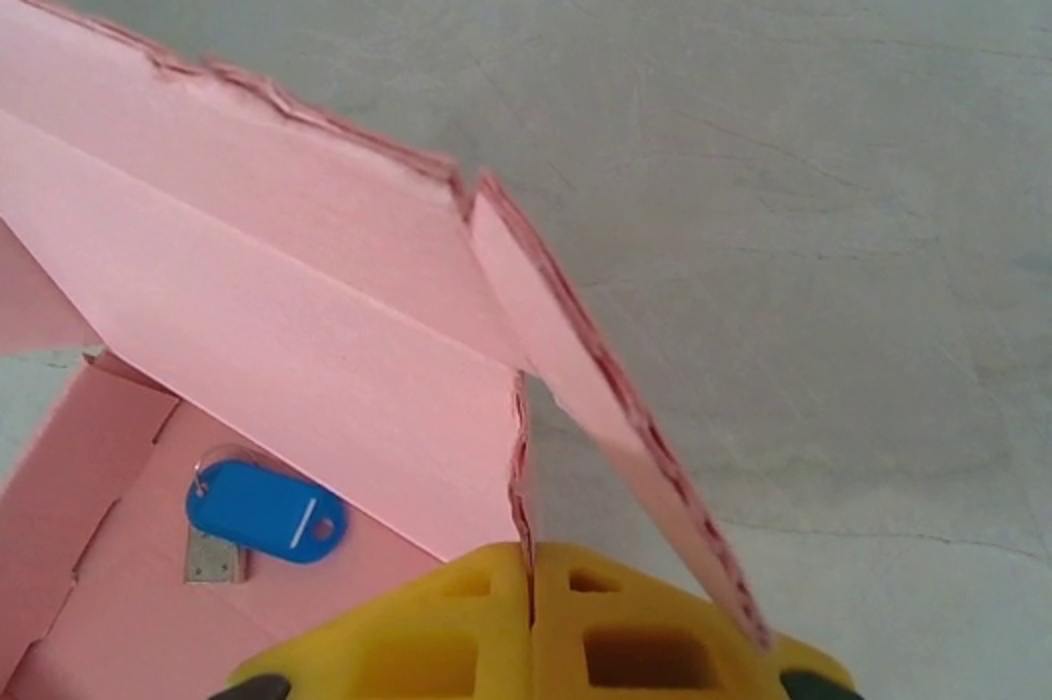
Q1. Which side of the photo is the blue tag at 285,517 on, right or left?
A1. left

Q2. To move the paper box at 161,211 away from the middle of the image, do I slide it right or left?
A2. left

